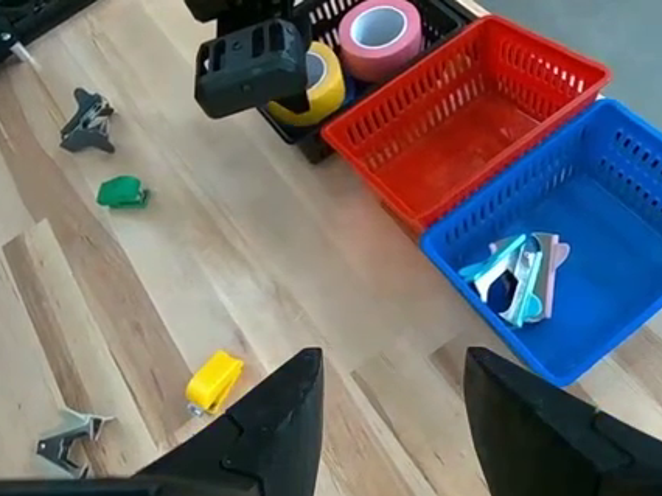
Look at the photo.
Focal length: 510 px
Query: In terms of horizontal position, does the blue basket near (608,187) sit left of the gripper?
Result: no
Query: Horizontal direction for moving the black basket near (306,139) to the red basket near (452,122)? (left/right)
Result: right
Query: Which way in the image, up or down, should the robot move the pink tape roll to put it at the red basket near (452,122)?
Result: down
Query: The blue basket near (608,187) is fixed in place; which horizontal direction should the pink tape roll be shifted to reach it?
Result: right
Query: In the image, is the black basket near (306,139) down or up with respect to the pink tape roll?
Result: down
